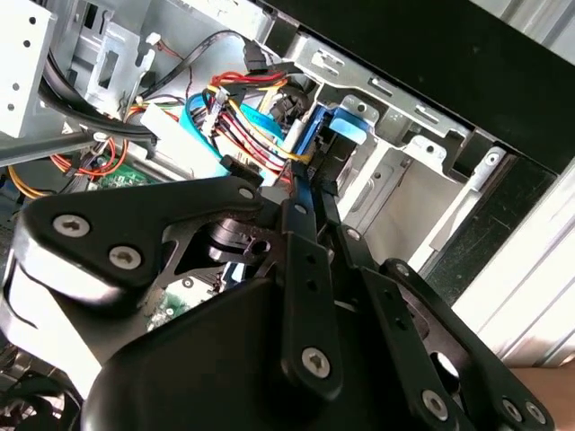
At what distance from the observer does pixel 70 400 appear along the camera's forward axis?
13.79 inches

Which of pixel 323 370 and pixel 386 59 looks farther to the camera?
pixel 386 59

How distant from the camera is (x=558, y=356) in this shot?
37.2 cm

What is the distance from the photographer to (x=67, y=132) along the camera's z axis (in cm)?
27.4

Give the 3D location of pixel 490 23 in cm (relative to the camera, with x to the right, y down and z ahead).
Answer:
(7.7, -7.1, 13.2)

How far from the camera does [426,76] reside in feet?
0.454

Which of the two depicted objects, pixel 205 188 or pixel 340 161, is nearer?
pixel 205 188

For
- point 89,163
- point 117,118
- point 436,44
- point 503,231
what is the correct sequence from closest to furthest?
point 436,44 → point 503,231 → point 117,118 → point 89,163

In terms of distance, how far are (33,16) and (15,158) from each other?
10.4cm

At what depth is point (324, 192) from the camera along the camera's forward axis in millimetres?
149

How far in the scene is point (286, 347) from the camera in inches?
2.54

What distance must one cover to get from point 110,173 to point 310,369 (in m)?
0.325

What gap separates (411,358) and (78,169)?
0.992ft

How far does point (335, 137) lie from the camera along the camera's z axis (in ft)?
0.553

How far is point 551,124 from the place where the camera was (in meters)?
0.141

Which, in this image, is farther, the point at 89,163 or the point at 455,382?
the point at 89,163

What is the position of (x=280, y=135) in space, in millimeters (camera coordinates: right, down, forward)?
(-3, -47, 213)

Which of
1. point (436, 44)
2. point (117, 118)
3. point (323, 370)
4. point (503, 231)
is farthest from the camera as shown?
point (117, 118)

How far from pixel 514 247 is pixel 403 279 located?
0.294 m

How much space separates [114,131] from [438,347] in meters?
0.250

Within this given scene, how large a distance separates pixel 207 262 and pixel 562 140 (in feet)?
0.481

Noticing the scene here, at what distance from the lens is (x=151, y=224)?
8.0 cm

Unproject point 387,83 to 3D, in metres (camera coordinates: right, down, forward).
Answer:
(0.042, -0.053, 0.146)
